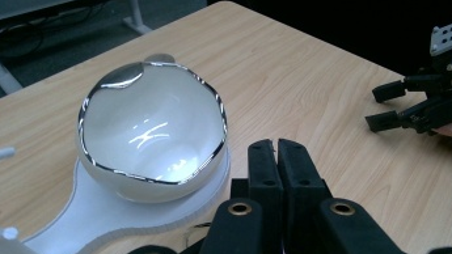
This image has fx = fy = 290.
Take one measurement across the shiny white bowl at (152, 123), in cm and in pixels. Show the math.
True size ≈ 13.3 cm
Edges: (151, 62), (151, 202)
Apparent size = 202 − 62 = 140 px
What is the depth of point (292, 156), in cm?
9.8
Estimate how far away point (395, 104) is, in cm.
42.6
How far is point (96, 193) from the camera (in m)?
0.288
